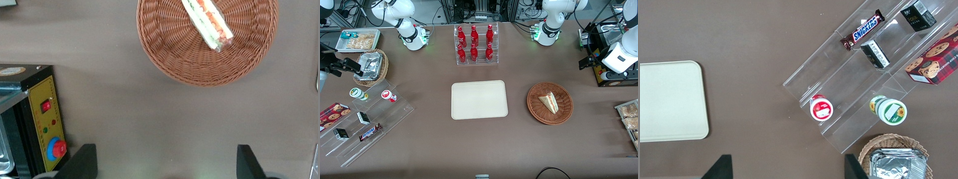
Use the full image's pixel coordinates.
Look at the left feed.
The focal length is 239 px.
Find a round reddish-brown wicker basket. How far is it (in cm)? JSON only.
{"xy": [166, 53], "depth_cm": 55.3}
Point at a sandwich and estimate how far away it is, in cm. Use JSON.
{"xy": [207, 16], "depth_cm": 45.4}
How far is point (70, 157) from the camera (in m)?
0.687
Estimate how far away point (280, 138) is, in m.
0.643
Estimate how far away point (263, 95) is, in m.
0.604
